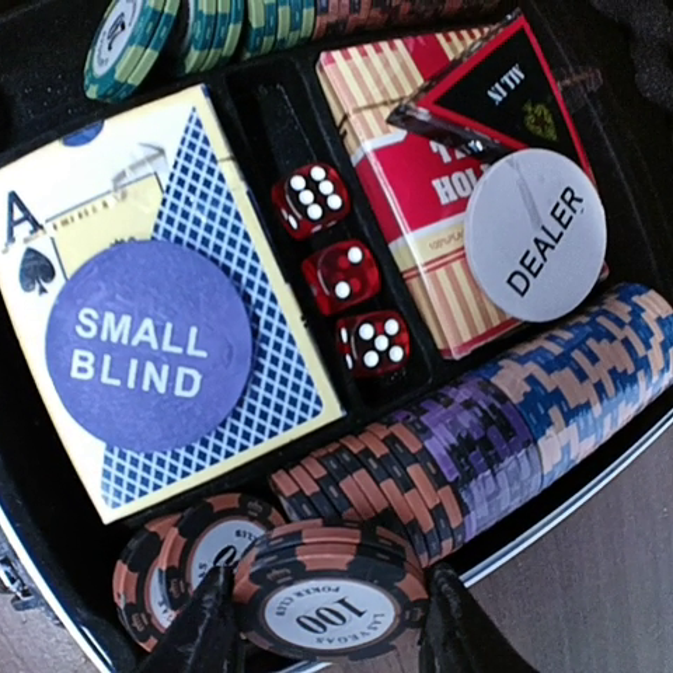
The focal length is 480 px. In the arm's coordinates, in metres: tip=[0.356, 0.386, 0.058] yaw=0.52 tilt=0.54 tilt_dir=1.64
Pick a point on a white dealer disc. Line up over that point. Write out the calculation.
White dealer disc: at (536, 218)
Going straight down, the gripper lands at: (331, 587)
Error right in the picture ≈ 0.059 m
Error up in the picture ≈ 0.086 m
Picture right, in the arm's axes = (cos(yaw), sin(yaw)) = (cos(0.52), sin(0.52)) = (0.868, 0.497)
Picture up, in the arm's axes = (-sin(yaw), cos(yaw)) = (-0.497, 0.868)
Move = error right × picture right + error up × picture up = 0.059 × (0.868, 0.497) + 0.086 × (-0.497, 0.868) = (0.008, 0.104) m
Target = tip + move = (0.356, 0.386) + (0.008, 0.104) = (0.364, 0.490) m
Length of the move = √(0.008² + 0.104²) = 0.104 m
Lined up to begin with (within 0.02 m)? 0.104 ≥ 0.02, so no
